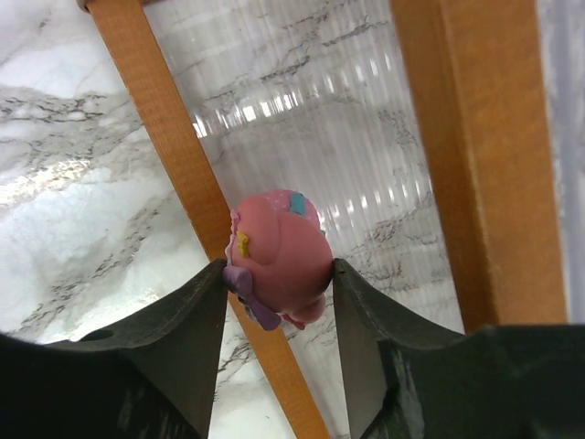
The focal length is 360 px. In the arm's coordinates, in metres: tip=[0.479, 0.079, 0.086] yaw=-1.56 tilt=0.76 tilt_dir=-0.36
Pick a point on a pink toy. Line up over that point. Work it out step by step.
Pink toy: pixel (279, 270)
Going straight down, the gripper lands at: (280, 268)
Offset right in the image ≈ -0.005 m
Offset up in the image ≈ 0.005 m
Image right, in the arm's axes = (cos(yaw), sin(yaw)) = (cos(-1.56), sin(-1.56)) = (0.011, -1.000)
Image up, in the arm's axes = (-sin(yaw), cos(yaw)) = (1.000, 0.011)
Move = offset right × image right + offset up × image up = -0.005 × (0.011, -1.000) + 0.005 × (1.000, 0.011) = (0.005, 0.005) m
New position = tip + move = (0.479, 0.079) + (0.005, 0.005) = (0.484, 0.084) m
Distance to move = √(0.005² + 0.005²) = 0.007 m
Lined up before the move (within 0.02 m)? 0.007 < 0.02, so yes
